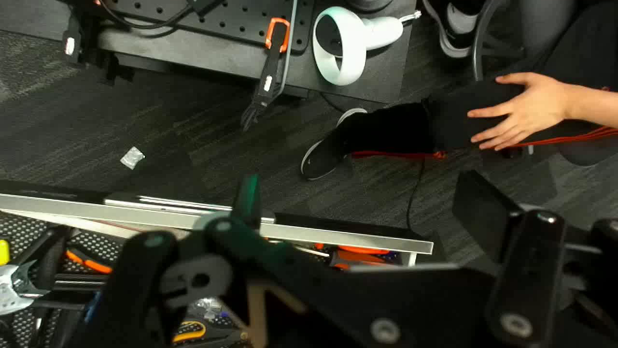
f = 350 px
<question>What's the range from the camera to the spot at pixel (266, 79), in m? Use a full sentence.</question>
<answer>The spot at pixel (266, 79) lies at roughly 0.441 m from the camera.</answer>
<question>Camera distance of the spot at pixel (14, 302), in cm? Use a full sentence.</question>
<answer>In this image, the depth of the spot at pixel (14, 302) is roughly 40.4 cm.</answer>
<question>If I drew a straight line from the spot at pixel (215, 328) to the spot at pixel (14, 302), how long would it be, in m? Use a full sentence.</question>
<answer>A string stretched from the spot at pixel (215, 328) to the spot at pixel (14, 302) would measure 0.237 m.</answer>
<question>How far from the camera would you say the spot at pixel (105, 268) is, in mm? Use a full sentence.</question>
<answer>The spot at pixel (105, 268) has a depth from the camera of 446 mm.</answer>
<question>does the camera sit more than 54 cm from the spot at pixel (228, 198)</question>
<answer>yes</answer>
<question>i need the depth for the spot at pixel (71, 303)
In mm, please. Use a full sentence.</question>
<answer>The camera sees the spot at pixel (71, 303) at a depth of 411 mm.</answer>
